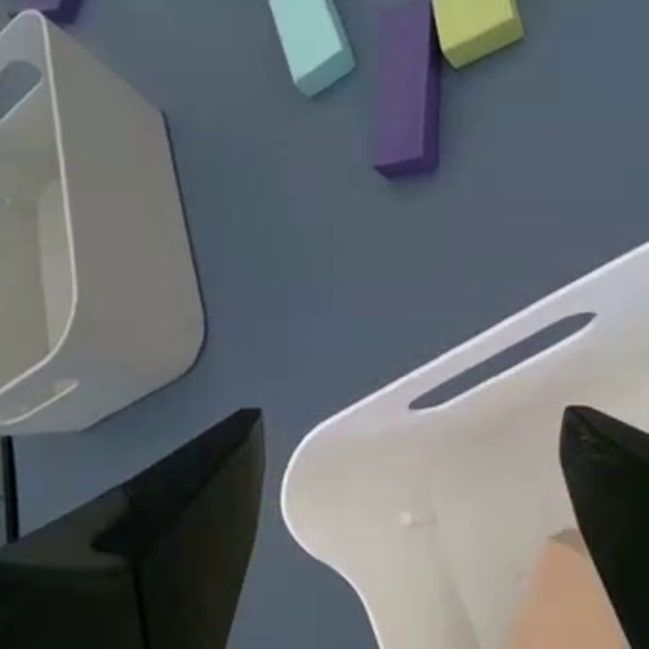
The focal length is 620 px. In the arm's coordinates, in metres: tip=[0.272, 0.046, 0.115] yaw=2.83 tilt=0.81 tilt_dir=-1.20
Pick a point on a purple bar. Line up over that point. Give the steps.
Purple bar: pixel (406, 117)
Going straight down, the gripper lands at: (582, 453)
Offset right in the picture ≈ -0.056 m
Offset up in the picture ≈ 0.139 m
Picture right, in the arm's axes = (cos(yaw), sin(yaw)) = (cos(2.83), sin(2.83)) = (-0.952, 0.307)
Picture up, in the arm's axes = (-sin(yaw), cos(yaw)) = (-0.307, -0.952)
Move = offset right × picture right + offset up × picture up = -0.056 × (-0.952, 0.307) + 0.139 × (-0.307, -0.952) = (0.011, -0.150) m
Goal = tip + move = (0.272, 0.046) + (0.011, -0.150) = (0.283, -0.104) m
Length of the move = √(0.011² + (-0.150)²) = 0.150 m
Lined up already (within 0.02 m)? 0.150 ≥ 0.02, so no
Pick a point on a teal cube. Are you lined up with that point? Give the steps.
Teal cube: pixel (316, 46)
Going straight down, the gripper lands at: (582, 453)
Offset right in the picture ≈ -0.098 m
Offset up in the picture ≈ 0.186 m
Picture right, in the arm's axes = (cos(yaw), sin(yaw)) = (cos(2.83), sin(2.83)) = (-0.952, 0.307)
Picture up, in the arm's axes = (-sin(yaw), cos(yaw)) = (-0.307, -0.952)
Move = offset right × picture right + offset up × picture up = -0.098 × (-0.952, 0.307) + 0.186 × (-0.307, -0.952) = (0.036, -0.207) m
Goal = tip + move = (0.272, 0.046) + (0.036, -0.207) = (0.308, -0.161) m
Length of the move = √(0.036² + (-0.207)²) = 0.210 m
Lined up (within 0.02 m)? 0.210 ≥ 0.02, so no
